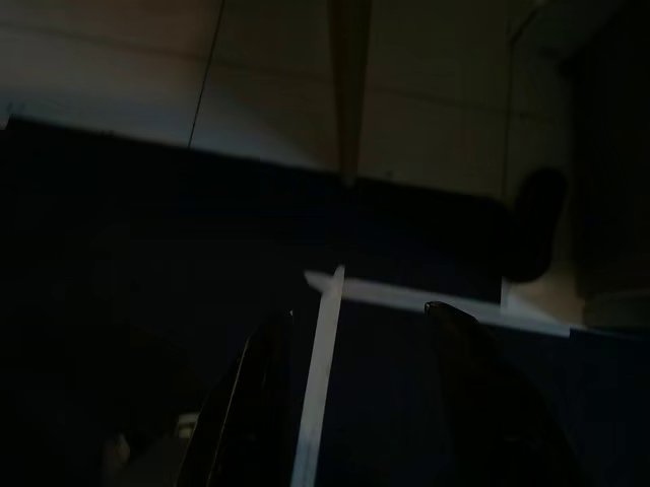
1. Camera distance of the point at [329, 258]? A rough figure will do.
60 centimetres
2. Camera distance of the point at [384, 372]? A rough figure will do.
57 centimetres
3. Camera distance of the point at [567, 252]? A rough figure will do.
63 centimetres
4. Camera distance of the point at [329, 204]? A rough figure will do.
62 centimetres
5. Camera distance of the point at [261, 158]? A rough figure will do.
63 centimetres
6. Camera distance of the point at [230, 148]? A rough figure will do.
63 centimetres
